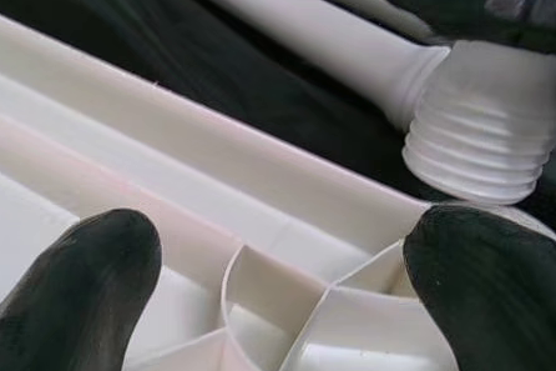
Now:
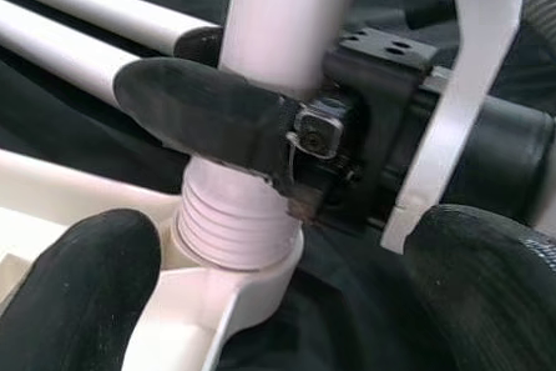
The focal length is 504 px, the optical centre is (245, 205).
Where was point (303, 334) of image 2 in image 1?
hidden
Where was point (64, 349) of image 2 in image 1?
on the gripper
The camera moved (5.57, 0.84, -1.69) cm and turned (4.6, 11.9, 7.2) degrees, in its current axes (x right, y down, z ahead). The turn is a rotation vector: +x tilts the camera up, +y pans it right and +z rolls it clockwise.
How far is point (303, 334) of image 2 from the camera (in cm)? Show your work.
Match in image 1: hidden, so can't triangulate
Depth ≈ 24.0 cm
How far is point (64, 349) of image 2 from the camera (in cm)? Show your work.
Match in image 1: it moves with the camera, so can't triangulate
Depth ≈ 6.0 cm
